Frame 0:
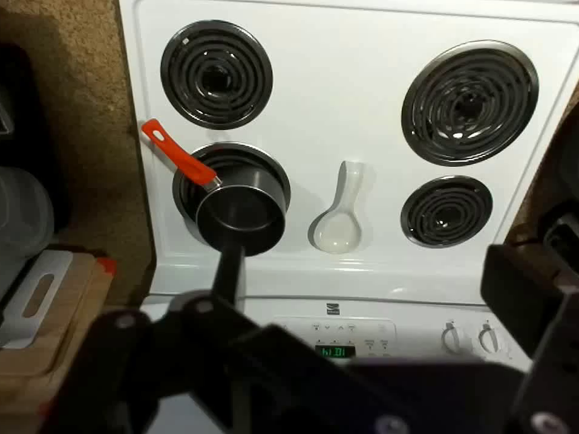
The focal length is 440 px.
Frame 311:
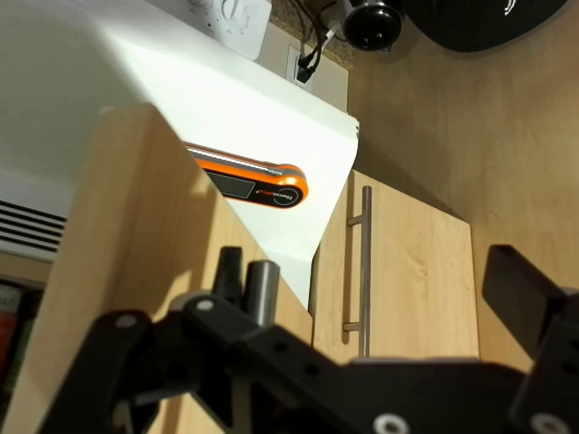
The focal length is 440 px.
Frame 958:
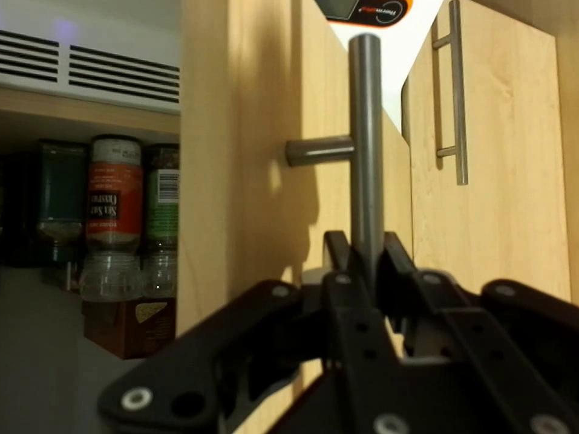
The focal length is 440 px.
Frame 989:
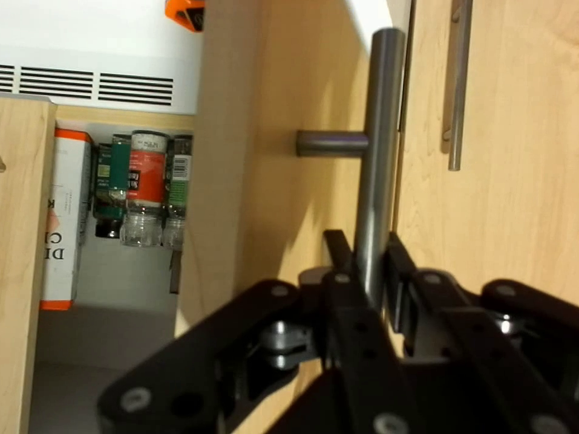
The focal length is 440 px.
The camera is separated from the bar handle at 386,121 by 6 inches.
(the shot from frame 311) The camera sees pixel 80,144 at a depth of 14 inches.
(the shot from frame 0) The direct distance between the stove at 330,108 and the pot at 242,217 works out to 10 inches.
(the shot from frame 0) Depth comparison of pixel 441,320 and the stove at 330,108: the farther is pixel 441,320.
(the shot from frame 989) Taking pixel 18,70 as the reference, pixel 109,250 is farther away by 10 inches.
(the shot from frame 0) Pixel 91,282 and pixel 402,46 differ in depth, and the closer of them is pixel 402,46.
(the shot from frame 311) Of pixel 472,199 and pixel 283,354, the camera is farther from pixel 472,199.
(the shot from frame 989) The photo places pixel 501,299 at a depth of 5 inches.
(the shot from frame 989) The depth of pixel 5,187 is 19 inches.
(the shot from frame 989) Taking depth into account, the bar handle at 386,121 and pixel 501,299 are 3 inches apart.
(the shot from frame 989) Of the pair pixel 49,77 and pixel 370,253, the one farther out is pixel 49,77.
